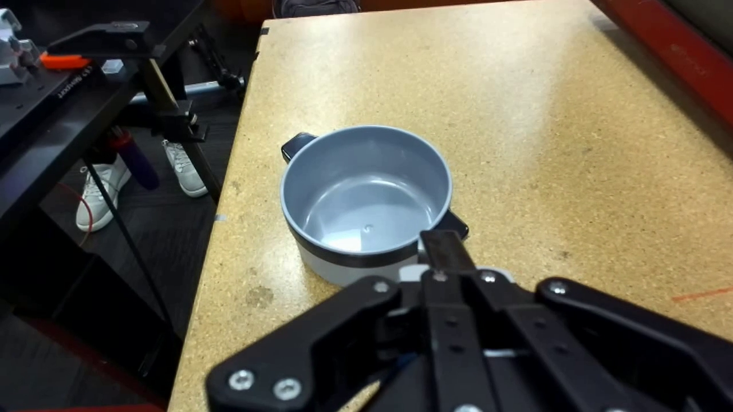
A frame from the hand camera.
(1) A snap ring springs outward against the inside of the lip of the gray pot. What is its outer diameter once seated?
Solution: 12.0 cm
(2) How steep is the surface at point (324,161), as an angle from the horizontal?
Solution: 86 deg
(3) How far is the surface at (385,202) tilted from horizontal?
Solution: 2 deg
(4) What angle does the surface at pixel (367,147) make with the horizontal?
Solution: 84 deg
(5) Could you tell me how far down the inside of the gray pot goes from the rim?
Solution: 5.8 cm
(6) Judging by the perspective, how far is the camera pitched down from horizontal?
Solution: 50 deg
